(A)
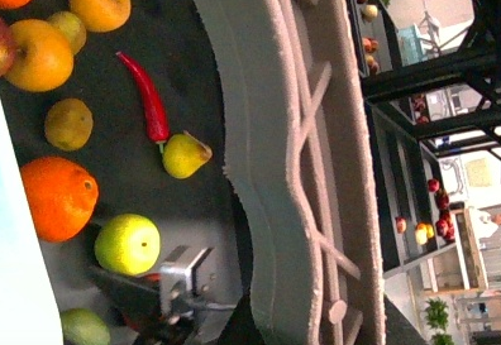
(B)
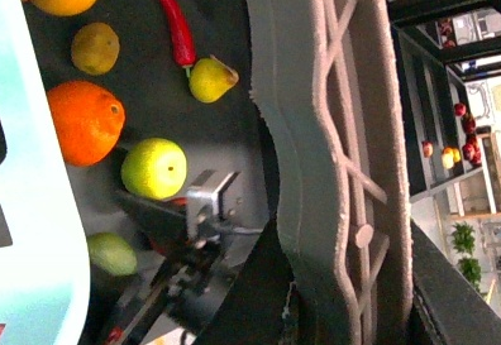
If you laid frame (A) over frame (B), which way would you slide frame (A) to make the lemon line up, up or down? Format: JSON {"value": "up"}
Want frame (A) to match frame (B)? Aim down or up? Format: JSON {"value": "down"}
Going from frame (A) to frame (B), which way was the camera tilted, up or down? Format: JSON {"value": "down"}
